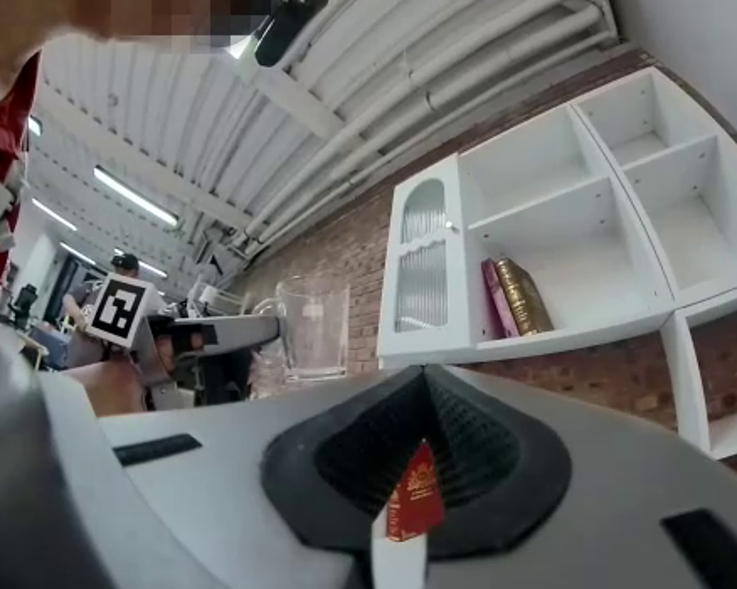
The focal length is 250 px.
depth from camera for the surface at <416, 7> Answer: 0.837 m
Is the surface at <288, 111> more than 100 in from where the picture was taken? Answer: No
